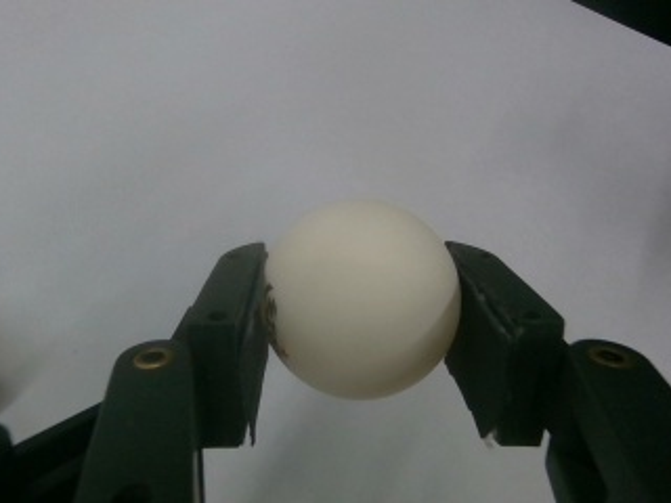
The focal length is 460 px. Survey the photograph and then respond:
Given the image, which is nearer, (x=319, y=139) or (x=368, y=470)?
(x=368, y=470)

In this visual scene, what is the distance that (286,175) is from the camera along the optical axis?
0.216 m

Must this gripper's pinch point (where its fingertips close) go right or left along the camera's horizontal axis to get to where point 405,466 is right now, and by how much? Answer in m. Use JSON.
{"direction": "right", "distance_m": 0.020}

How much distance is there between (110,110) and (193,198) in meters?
0.069

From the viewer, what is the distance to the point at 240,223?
7.68 inches

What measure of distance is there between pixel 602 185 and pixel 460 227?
9.9 cm

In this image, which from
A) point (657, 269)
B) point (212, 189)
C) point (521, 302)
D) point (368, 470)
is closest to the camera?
point (521, 302)

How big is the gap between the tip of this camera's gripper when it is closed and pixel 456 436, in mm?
87

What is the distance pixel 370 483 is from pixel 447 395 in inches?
1.73

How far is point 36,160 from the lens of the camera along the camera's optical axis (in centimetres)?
19.2

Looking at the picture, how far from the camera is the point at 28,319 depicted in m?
0.155

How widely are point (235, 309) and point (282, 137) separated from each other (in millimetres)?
176

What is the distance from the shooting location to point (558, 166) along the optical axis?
0.852ft

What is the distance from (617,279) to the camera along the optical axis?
8.75 inches

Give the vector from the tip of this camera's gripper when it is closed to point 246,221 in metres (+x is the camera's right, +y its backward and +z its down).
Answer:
(-0.042, -0.083, -0.021)

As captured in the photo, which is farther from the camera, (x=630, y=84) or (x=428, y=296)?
(x=630, y=84)

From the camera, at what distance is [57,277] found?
16.5cm

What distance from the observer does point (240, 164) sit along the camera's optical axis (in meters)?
0.214

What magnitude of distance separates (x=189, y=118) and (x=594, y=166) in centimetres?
22.5

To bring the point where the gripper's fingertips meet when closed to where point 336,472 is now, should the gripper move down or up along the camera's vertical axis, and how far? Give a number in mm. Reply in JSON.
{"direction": "down", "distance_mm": 65}

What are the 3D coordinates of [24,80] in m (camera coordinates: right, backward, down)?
(-0.154, -0.215, -0.085)

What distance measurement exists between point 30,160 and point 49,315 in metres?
0.078

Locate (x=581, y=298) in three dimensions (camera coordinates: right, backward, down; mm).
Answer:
(111, -211, 21)

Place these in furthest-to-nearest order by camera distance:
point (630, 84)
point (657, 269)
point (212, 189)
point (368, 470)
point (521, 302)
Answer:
point (630, 84) → point (657, 269) → point (212, 189) → point (368, 470) → point (521, 302)

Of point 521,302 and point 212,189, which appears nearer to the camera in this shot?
point 521,302

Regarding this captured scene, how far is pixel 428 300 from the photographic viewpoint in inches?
2.86

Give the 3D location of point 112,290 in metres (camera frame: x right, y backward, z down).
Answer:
(-0.084, -0.167, 0.015)
